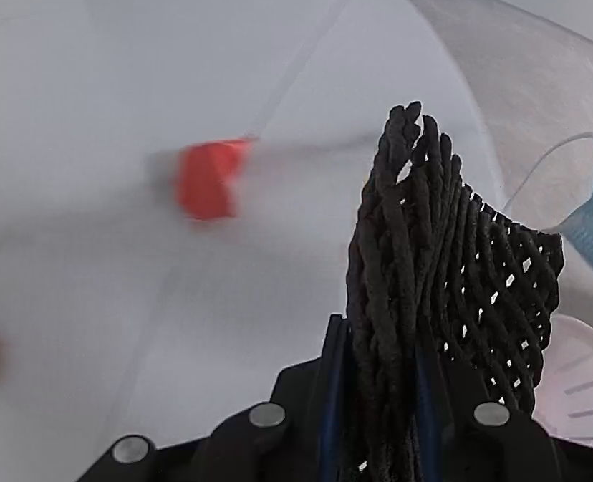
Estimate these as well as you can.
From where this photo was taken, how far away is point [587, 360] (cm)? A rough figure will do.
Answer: 53 cm
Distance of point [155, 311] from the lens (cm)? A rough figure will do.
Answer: 29 cm
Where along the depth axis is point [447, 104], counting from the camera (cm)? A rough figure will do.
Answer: 38 cm
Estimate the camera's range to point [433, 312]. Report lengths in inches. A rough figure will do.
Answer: 5 in
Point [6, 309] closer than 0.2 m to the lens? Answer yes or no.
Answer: no
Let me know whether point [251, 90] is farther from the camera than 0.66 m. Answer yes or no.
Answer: no
